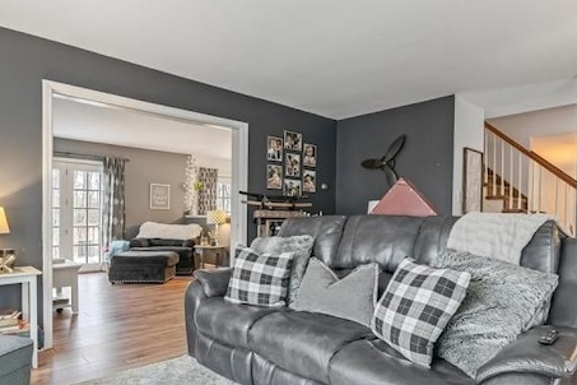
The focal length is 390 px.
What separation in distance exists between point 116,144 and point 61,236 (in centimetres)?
194

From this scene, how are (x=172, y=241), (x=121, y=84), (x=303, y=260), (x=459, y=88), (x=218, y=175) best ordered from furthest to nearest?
(x=218, y=175)
(x=172, y=241)
(x=459, y=88)
(x=121, y=84)
(x=303, y=260)

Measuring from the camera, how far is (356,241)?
8.49 ft

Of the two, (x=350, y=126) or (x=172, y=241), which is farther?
(x=172, y=241)

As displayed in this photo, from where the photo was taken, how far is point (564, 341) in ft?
4.32

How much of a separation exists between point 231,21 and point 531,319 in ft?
8.48

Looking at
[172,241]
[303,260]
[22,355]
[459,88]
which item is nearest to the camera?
[22,355]

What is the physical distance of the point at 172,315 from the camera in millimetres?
4059

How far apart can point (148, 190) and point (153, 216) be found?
0.52m

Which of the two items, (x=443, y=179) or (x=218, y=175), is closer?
(x=443, y=179)

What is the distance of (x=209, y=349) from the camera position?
2.46 metres

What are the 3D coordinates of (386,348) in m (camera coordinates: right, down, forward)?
(0.43, 0.69, 1.66)

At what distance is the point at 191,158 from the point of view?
8.55 m

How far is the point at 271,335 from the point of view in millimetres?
1990

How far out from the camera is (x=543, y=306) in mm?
1593

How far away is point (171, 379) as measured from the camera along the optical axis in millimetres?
2373

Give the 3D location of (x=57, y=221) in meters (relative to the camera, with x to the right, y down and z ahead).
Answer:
(-4.07, 0.52, 6.88)

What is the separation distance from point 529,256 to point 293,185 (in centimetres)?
356

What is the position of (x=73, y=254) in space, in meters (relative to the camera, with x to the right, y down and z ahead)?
(-3.93, 1.14, 7.05)

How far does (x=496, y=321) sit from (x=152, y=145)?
712 centimetres

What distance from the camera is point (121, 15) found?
283 centimetres

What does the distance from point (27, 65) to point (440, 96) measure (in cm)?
409

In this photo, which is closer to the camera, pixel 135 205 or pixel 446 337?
pixel 446 337
